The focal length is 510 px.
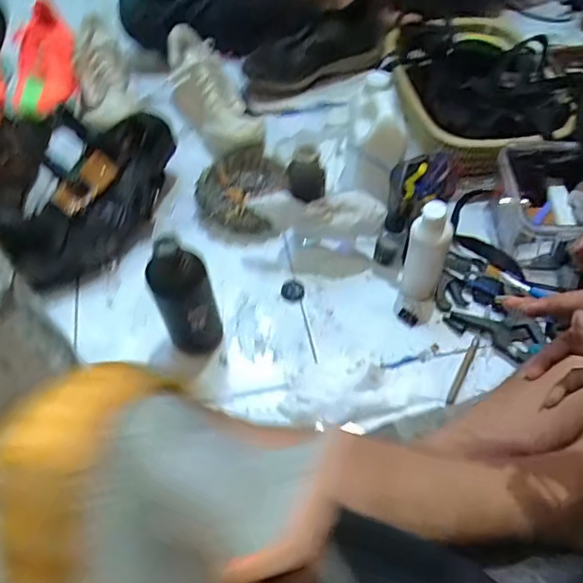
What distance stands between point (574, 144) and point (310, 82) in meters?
0.561

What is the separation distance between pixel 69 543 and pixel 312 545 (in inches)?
2.85

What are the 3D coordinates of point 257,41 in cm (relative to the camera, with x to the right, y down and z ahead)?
(-6.6, -48.3, 97.9)

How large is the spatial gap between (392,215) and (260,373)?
0.271 metres

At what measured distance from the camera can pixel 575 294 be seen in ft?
1.196

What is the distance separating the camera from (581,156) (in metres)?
0.717

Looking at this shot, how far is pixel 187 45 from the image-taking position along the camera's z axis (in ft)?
2.748

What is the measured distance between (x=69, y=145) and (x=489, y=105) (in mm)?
638

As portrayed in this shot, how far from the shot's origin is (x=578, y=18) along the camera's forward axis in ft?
3.519

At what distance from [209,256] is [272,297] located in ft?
0.368

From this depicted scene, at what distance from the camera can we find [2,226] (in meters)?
0.669

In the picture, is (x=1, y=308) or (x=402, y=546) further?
(x=1, y=308)

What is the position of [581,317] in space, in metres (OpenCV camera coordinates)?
(0.201, 0.018, 0.352)

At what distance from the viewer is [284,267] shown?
28.92 inches

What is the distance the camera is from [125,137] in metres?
0.745

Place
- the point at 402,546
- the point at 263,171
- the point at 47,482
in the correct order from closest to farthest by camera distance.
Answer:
the point at 47,482 → the point at 402,546 → the point at 263,171

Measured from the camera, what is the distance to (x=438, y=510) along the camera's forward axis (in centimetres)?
43.5

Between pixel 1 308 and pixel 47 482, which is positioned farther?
pixel 1 308

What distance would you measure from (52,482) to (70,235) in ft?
2.003

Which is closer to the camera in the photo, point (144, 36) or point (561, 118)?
point (561, 118)

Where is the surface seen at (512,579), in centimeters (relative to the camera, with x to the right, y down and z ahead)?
(20.2, 26.4, 46.6)

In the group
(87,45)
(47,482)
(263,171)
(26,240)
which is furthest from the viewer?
(87,45)

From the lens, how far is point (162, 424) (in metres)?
0.172
